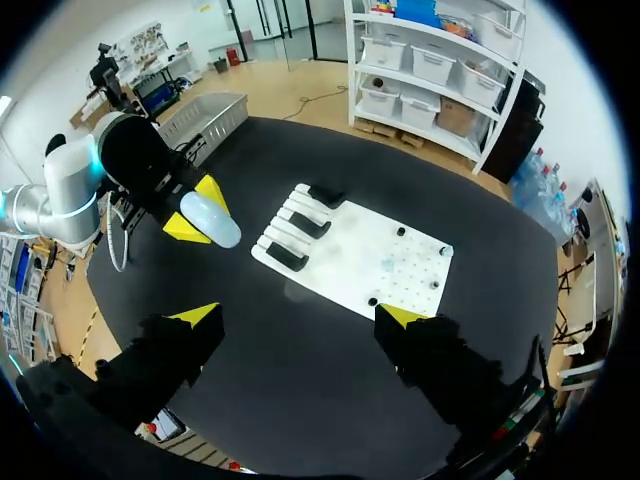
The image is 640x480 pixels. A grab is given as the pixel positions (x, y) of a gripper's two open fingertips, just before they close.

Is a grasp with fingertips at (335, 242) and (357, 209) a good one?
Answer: No

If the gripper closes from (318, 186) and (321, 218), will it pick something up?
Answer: Yes

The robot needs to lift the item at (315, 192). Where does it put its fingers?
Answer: [[318, 216], [333, 190]]

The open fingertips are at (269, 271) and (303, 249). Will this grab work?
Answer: Yes

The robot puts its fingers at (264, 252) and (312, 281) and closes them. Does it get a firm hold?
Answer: Yes

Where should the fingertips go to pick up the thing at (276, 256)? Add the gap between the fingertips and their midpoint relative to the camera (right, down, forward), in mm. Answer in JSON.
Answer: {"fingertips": [[282, 274], [297, 250]], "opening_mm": 43, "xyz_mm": [-26, 42, 309]}

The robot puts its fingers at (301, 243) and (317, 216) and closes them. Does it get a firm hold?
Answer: Yes

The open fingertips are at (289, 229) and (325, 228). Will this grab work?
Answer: No

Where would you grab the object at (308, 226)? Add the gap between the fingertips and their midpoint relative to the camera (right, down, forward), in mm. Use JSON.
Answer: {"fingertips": [[303, 240], [316, 219]], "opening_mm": 41, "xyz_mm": [5, -6, 325]}

